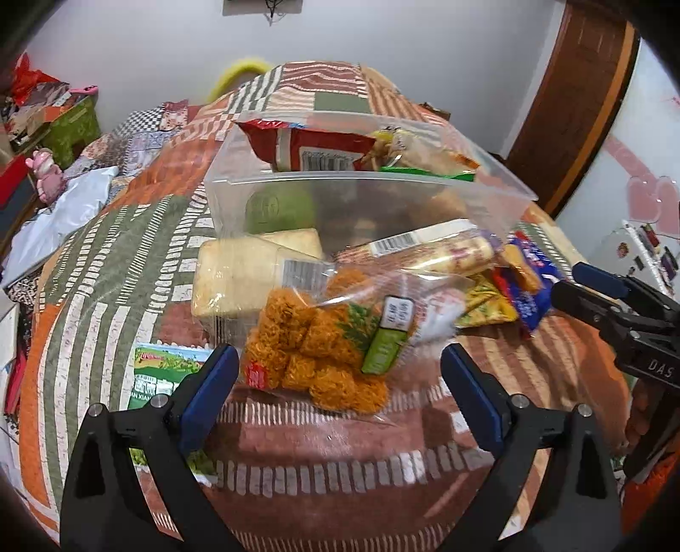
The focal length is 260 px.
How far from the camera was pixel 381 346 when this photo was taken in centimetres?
10.0

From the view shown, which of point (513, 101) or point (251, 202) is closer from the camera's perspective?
point (251, 202)

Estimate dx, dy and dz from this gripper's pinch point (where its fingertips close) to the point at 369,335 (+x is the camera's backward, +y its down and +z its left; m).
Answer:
(0.030, -0.011, -0.011)

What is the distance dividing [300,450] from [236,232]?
0.128m

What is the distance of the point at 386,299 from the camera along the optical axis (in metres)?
0.097

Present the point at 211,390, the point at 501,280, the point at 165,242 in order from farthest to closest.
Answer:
the point at 165,242
the point at 501,280
the point at 211,390

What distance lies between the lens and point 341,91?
444 millimetres

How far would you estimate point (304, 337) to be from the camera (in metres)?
0.103

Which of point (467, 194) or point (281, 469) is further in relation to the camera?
point (467, 194)

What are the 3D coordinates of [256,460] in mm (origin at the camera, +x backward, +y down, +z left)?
(-99, 91, 41)

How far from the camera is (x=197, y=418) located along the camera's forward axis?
0.217ft

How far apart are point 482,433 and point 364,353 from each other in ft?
0.189

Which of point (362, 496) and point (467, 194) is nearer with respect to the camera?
point (362, 496)

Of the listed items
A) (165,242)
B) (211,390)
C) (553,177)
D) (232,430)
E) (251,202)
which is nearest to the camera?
(211,390)

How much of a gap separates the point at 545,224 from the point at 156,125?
1.089m

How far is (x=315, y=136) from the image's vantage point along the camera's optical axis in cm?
13.8

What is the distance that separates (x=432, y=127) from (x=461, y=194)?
16.7 centimetres

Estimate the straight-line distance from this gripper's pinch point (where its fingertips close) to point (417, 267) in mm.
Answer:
61

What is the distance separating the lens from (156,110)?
0.612m

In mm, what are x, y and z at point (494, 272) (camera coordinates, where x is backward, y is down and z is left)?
(-164, -1, -110)

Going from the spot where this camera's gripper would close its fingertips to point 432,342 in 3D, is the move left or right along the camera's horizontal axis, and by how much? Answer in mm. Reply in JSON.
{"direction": "right", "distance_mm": 57}

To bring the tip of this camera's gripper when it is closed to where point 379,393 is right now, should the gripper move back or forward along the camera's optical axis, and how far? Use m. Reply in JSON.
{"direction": "back", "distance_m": 0.019}

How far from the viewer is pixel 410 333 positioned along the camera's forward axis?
9.9cm

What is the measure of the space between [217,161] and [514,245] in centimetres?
21.4

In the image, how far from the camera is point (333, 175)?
137mm

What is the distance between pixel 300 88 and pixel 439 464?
586 millimetres

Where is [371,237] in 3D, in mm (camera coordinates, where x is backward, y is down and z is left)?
(-181, -26, -21)
